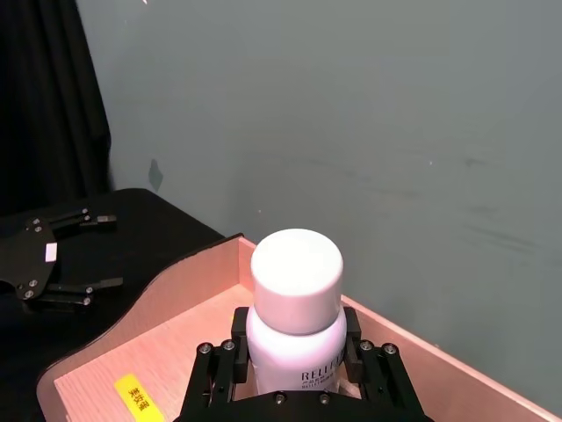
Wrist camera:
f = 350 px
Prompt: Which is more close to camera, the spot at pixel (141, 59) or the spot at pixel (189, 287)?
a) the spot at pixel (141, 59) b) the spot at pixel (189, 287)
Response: b) the spot at pixel (189, 287)

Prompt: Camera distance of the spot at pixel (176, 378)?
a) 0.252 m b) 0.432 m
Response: a) 0.252 m

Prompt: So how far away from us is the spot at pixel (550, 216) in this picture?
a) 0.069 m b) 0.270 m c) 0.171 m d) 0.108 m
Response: b) 0.270 m

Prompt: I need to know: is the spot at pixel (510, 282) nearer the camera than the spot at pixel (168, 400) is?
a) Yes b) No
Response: b) No

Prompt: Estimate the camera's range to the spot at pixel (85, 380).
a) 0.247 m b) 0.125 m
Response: a) 0.247 m

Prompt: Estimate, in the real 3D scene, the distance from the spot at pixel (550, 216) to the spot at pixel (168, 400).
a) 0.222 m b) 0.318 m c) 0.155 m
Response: b) 0.318 m

